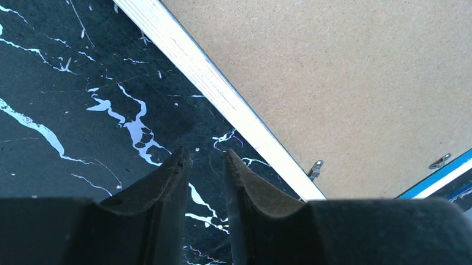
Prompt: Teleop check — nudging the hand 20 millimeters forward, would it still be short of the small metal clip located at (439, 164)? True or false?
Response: True.

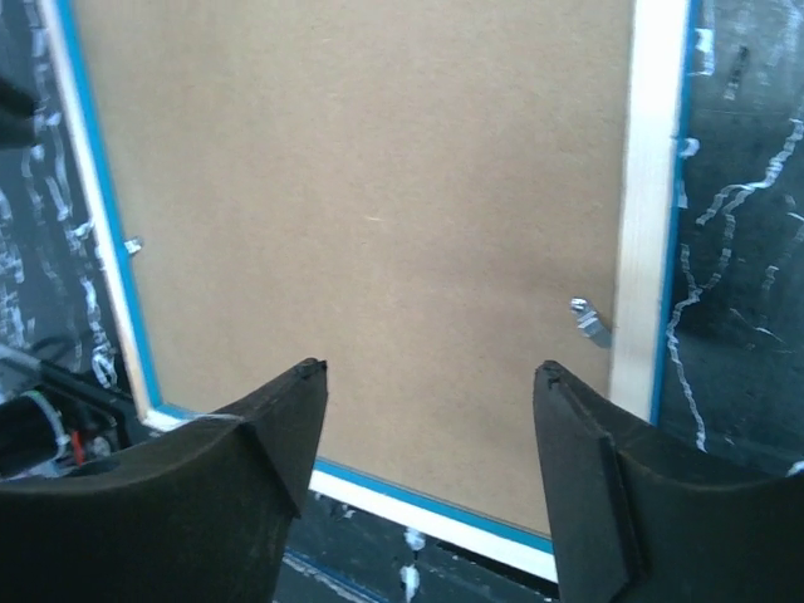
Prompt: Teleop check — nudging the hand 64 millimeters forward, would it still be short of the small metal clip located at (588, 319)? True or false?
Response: False.

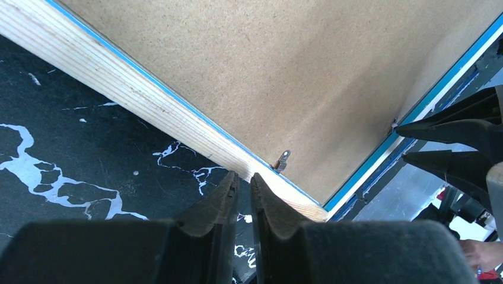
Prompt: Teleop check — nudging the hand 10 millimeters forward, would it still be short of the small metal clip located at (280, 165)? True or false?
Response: True.

